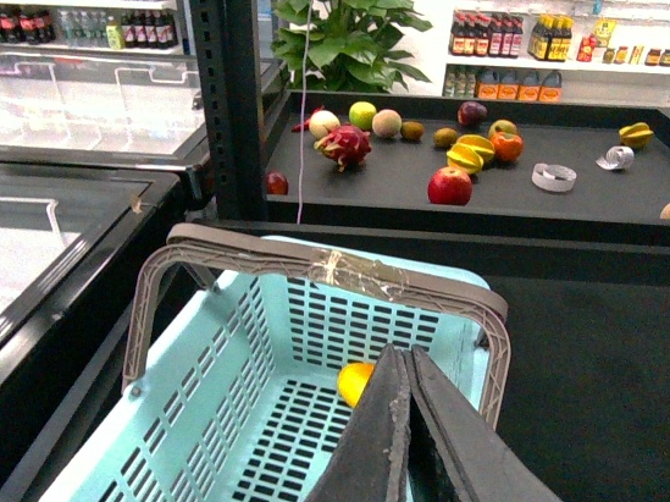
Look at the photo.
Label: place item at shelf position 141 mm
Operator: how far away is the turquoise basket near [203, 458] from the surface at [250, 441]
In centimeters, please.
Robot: 8.8
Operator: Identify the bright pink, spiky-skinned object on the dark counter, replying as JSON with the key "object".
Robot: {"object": "dragon fruit"}
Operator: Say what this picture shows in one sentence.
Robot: A dark gripper reaches over a pale turquoise slotted basket with a yellow-orange item inside, in front of a dark counter scattered with fruit and shelves of bottles.
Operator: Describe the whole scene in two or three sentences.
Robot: The setting looks like a shop or a mock-up of one, with black display counters and bottles lined up on white shelves at the back. Various fruits lie spread out on the counter, and a large leafy green plant stands behind it. In the foreground, a pale turquoise basket with a brownish handle sits beneath a dark gripper.
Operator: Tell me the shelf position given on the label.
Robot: The label gives the shelf position as 141 mm.
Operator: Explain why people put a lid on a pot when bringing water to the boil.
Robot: A lid traps heat and steam, so the water boils sooner and uses less energy.
